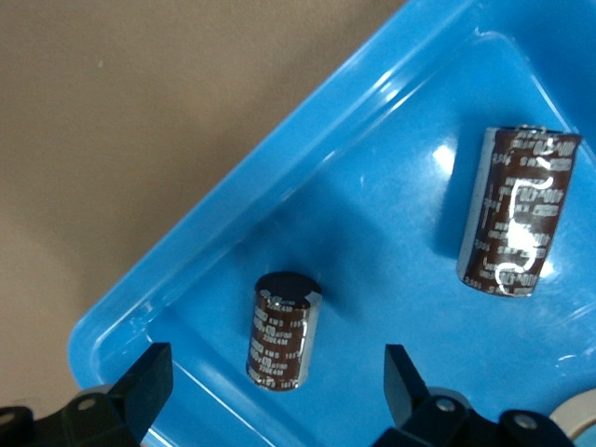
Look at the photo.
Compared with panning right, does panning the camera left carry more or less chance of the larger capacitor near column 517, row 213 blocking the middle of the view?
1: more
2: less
2
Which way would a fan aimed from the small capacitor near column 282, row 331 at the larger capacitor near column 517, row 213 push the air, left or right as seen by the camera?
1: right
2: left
1
